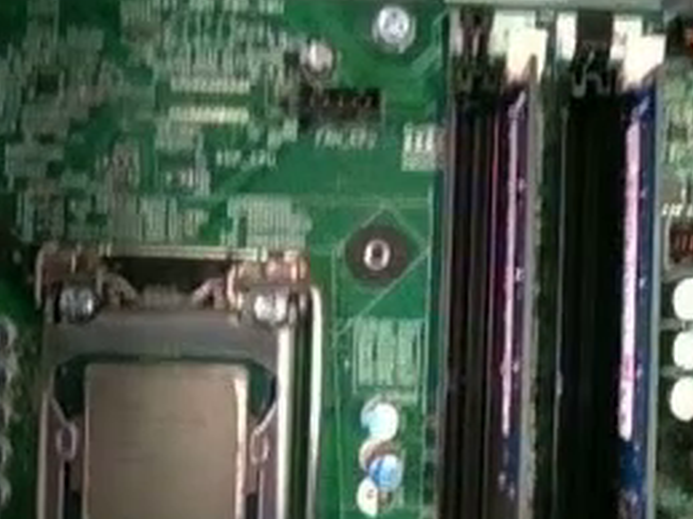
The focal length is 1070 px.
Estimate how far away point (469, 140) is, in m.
0.201
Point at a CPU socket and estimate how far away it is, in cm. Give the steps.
Pixel: (175, 357)
Opposite edges: (41, 442), (295, 442)
Span in the image = 295 − 41 = 254 px
Physical span ≈ 4.6 cm
Depth = focal length × physical span / span in the image = 1070 × 4.6 / 254 = 19.4 cm
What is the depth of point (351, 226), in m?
0.202
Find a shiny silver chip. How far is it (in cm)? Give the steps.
Pixel: (161, 424)
Opposite edges: (85, 452), (248, 455)
Span in the image = √((248 − 85)² + (455 − 452)²) = 163 px
Physical span ≈ 3.0 cm
Depth = focal length × physical span / span in the image = 1070 × 3.0 / 163 = 19.7 cm
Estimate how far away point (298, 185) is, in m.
0.202
